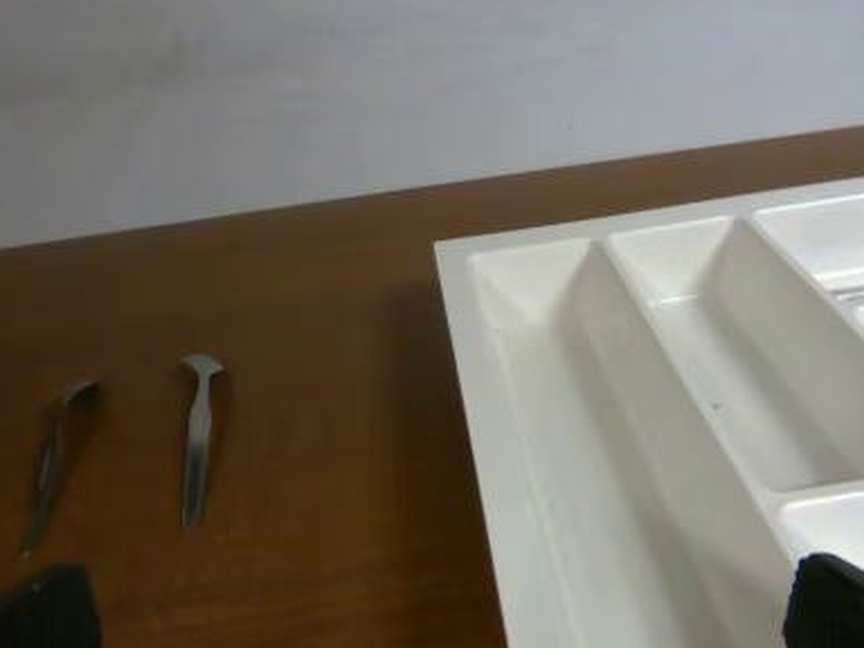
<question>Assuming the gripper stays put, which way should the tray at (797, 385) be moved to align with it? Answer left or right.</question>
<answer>left</answer>
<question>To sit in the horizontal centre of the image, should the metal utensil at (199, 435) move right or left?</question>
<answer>right</answer>
